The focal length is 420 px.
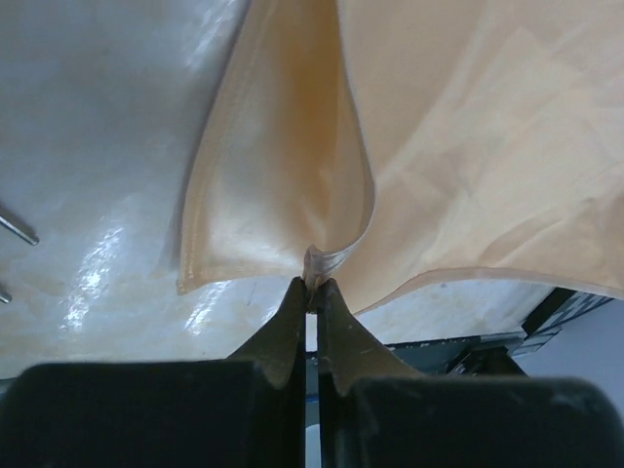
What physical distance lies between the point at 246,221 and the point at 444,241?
0.159 meters

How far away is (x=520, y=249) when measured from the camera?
0.362m

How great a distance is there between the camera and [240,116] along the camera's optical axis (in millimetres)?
146

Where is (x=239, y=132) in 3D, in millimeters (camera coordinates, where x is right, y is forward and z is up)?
(-26, 150, 36)

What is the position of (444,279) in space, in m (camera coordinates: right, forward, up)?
(0.102, 0.324, -0.035)

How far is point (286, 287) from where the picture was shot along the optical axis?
0.773ft

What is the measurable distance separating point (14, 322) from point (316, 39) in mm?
154

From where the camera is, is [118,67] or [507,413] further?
[118,67]

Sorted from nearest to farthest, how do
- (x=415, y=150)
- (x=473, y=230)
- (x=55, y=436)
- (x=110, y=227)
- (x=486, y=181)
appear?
(x=55, y=436) < (x=110, y=227) < (x=415, y=150) < (x=486, y=181) < (x=473, y=230)

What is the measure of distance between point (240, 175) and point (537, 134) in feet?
0.630

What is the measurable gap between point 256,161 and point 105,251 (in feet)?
0.218

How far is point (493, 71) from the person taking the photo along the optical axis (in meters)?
0.196

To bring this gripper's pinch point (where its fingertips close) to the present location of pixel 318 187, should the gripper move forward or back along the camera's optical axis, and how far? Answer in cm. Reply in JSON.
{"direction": "forward", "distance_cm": 3.6}

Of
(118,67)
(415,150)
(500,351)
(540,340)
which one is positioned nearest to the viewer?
(118,67)

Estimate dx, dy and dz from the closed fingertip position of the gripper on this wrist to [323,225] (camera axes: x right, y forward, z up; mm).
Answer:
(4, 49, 23)

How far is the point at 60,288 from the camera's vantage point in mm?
160

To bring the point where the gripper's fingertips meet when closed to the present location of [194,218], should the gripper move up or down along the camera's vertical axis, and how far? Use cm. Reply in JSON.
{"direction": "up", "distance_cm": 2.5}

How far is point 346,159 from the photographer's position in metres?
0.175

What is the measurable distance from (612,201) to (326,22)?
14.92 inches

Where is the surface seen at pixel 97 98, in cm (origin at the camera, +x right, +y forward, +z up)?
(-6.2, 12.0, 3.9)

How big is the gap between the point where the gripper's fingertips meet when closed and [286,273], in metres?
0.073

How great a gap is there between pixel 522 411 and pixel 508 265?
1.204 feet

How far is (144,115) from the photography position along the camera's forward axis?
13.0 cm

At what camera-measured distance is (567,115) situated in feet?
0.846

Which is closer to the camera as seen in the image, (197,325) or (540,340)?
(197,325)

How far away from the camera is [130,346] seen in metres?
0.206

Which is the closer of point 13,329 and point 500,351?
point 13,329
